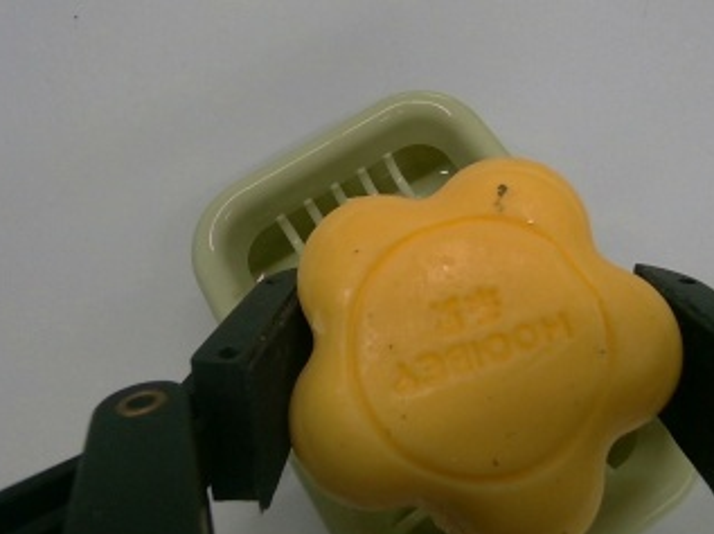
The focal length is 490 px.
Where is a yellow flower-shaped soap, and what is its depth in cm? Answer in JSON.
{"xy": [496, 359], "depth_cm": 6.4}
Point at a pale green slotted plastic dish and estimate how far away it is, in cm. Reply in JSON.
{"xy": [402, 145], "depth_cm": 13.9}
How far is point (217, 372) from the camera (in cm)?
6.5
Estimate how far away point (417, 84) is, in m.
0.171
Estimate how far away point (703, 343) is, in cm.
7.5
